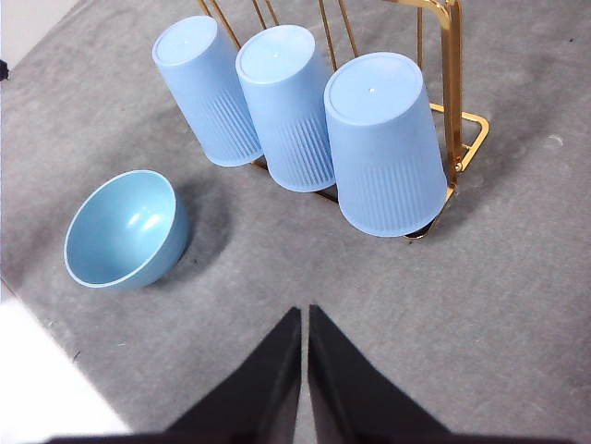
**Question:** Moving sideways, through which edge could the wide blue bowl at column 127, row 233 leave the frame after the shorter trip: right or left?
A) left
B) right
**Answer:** A) left

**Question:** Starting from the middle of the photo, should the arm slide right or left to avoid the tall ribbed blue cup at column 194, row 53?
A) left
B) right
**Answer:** B) right

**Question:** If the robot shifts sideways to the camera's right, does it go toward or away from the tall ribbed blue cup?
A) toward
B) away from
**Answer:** B) away from

